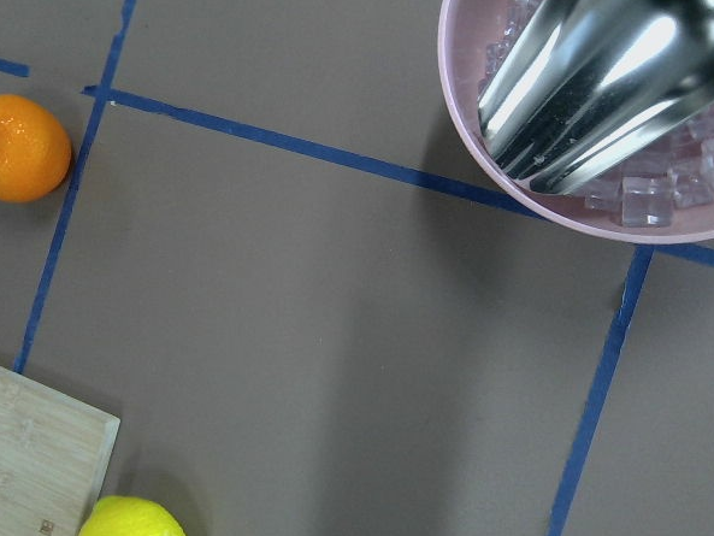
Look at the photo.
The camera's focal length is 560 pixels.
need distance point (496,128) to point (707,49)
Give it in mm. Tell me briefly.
Approximately 101mm.
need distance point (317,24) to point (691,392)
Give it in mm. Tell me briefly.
Approximately 341mm.
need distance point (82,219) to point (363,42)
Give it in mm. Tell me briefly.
Approximately 251mm.
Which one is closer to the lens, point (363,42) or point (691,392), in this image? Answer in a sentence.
Point (691,392) sits closer.
